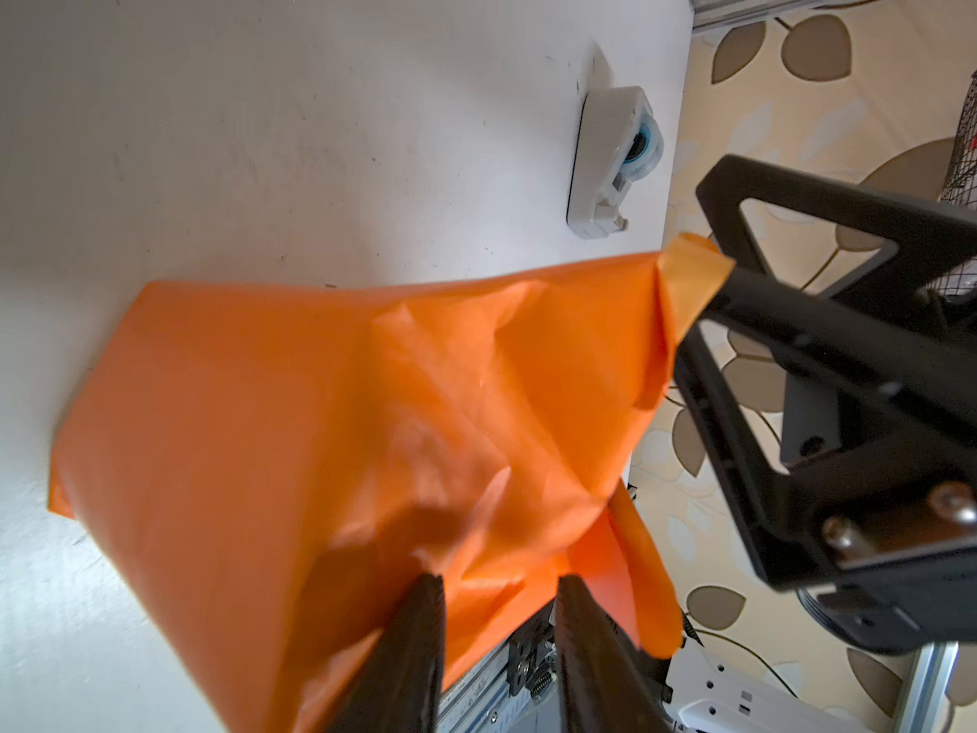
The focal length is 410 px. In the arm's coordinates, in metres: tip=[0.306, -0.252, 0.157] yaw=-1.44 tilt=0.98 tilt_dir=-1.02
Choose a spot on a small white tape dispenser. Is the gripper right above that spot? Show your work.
Small white tape dispenser: pixel (613, 158)
Where the gripper would land: (474, 590)
Error right in the image ≈ 0.292 m
Error up in the image ≈ 0.187 m
Image right, in the arm's axes = (cos(yaw), sin(yaw)) = (cos(-1.44), sin(-1.44)) = (0.130, -0.991)
Image up, in the arm's axes = (-sin(yaw), cos(yaw)) = (0.991, 0.130)
Move = error right × image right + error up × image up = 0.292 × (0.130, -0.991) + 0.187 × (0.991, 0.130) = (0.223, -0.265) m
Goal = tip + move = (0.306, -0.252) + (0.223, -0.265) = (0.529, -0.517) m
Length of the move = √(0.223² + (-0.265)²) = 0.346 m
Lined up (within 0.02 m)? 0.346 ≥ 0.02, so no
